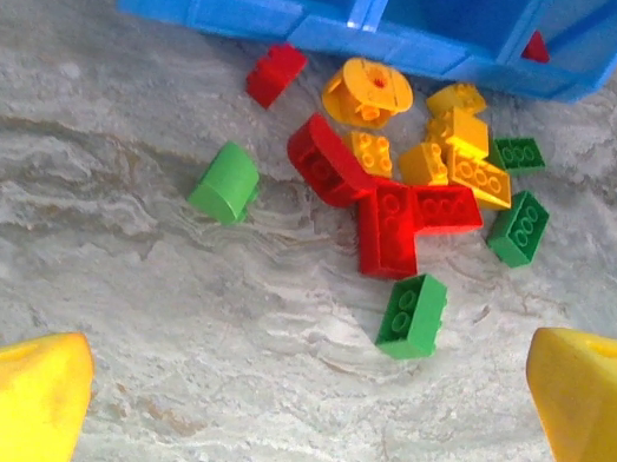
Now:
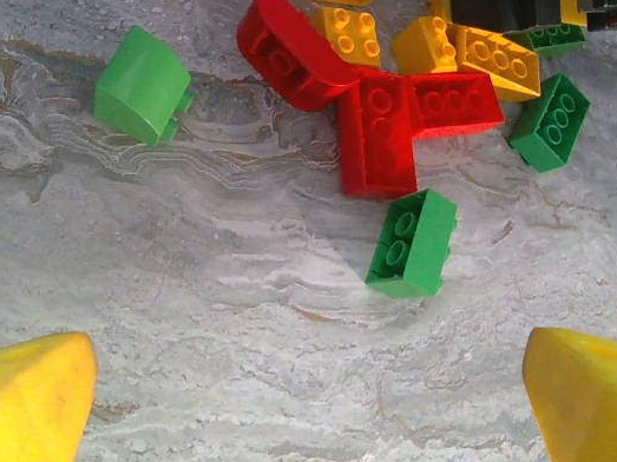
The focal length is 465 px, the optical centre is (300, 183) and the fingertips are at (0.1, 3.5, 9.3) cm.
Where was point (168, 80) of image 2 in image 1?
[245, 178]
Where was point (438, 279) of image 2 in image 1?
[432, 344]
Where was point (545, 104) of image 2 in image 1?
[514, 213]
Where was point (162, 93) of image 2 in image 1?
[241, 187]
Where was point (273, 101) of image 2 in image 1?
[311, 198]
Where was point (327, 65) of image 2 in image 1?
[355, 175]
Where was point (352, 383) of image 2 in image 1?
[362, 426]
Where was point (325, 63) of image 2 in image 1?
[353, 173]
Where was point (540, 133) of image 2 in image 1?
[511, 236]
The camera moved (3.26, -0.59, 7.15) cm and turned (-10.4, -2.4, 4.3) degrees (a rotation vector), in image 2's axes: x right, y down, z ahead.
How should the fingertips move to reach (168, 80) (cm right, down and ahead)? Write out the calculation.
Same point in image 1: (245, 178)
Lens distortion: small
Corrected for the turn = (245, 178) rotated by (10.4, 2.4, -4.3) degrees = (260, 96)
Shift in x = 260 - 168 = 92 px
Pixels from centre = 260 - 300 = -40 px
Depth = (focal length × move right - pixels from centre × move ahead) / shift = (465 × 3.26 - (-40) × 7.15) / 92 = (1515.9 - (-286)) / 92 = 1801.9 / 92 = 19.6 cm
Right of the camera = (x - centre x) × depth / focal length = (168 - 300) × 19.6 / 465 = -5.6 cm
Down from the camera = (y - centre y) × depth / focal length = (80 - 183) × 19.6 / 465 = -4.3 cm
From the fingertips = (right, down, depth) - fingertips = (-5.6, -4.3, 19.6) - (0.1, 3.5, 9.3) = (-5.7, -7.8, 10.3) cm
Would the fingertips close on that exact spot? no
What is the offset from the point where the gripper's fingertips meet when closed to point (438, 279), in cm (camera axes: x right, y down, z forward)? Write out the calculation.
Same point in image 1: (432, 344)
Lens distortion: small
Corrected for the turn = (432, 344) rotated by (10.4, 2.4, -4.3) degrees = (456, 245)
Shift in y = 245 - 279 = -34 px
Pixels from centre = 245 - 183 = 62 px
Depth = (focal length × move down - pixels from centre × move ahead) / shift = (465 × (-0.59) - 62 × 7.15) / (-34) = (-274.35 - 443.3) / (-34) = -717.65 / (-34) = 21.1 cm
Right of the camera = (x - centre x) × depth / focal length = (438 - 300) × 21.1 / 465 = 6.3 cm
Down from the camera = (y - centre y) × depth / focal length = (279 - 183) × 21.1 / 465 = 4.4 cm
From the fingertips = (right, down, depth) - fingertips = (6.3, 4.4, 21.1) - (0.1, 3.5, 9.3) = (6.2, 0.9, 11.8) cm
Would the fingertips close on that exact spot? no
